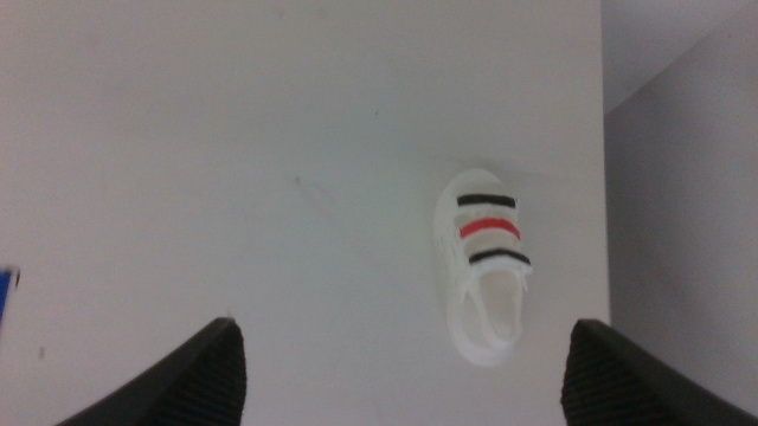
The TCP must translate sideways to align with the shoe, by 6.5 centimetres right.
